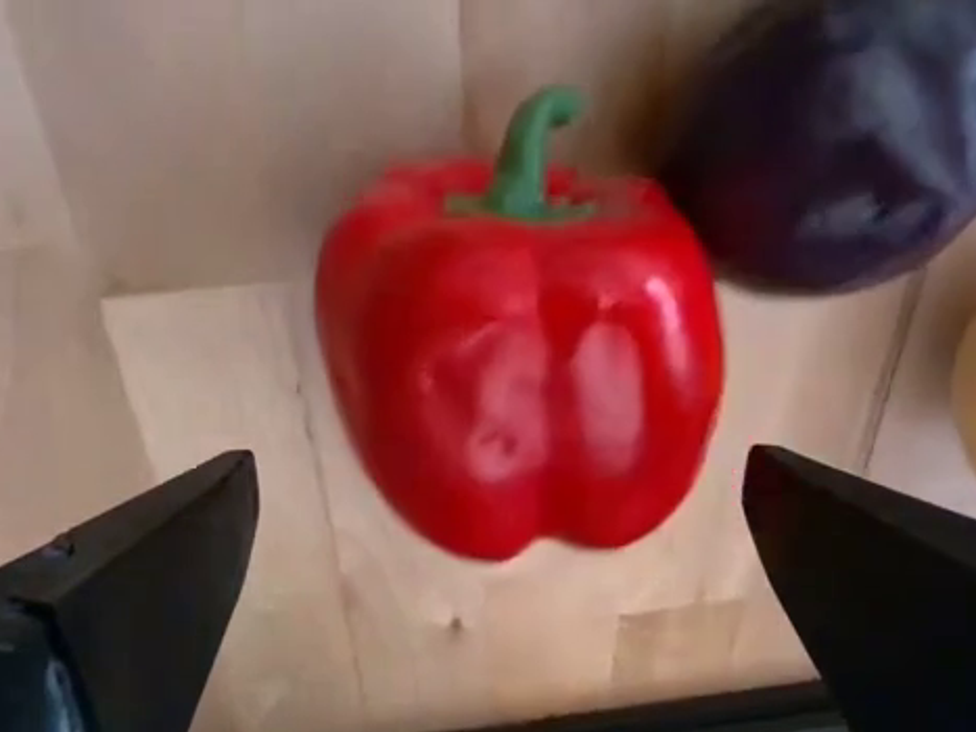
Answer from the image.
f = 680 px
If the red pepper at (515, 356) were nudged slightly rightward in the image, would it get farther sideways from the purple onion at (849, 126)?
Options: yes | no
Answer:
no
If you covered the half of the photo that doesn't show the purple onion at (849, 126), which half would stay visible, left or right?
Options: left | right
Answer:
right
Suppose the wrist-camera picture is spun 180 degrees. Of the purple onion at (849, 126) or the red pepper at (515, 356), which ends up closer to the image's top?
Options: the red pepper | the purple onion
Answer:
the red pepper
